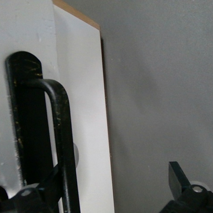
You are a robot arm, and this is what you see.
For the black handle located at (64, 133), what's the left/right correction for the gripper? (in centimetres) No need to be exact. 3 cm left
